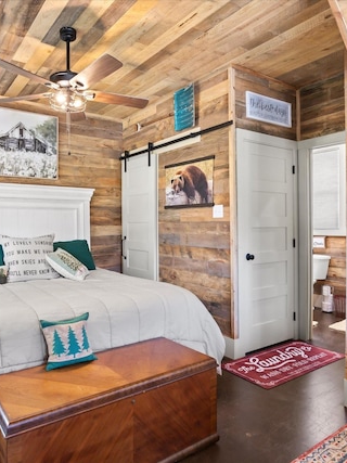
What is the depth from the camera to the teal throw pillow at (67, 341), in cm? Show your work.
Edges: (64, 319), (71, 365)
Real size parallel to the image plane ≈ 24.9 cm
Size in the image = √((71 - 64)² + (365 - 319)²) = 47 px
Focal length ≈ 360 px
Depth = focal length × real size / size in the image = 360 × 24.9 / 47 = 190.7 cm
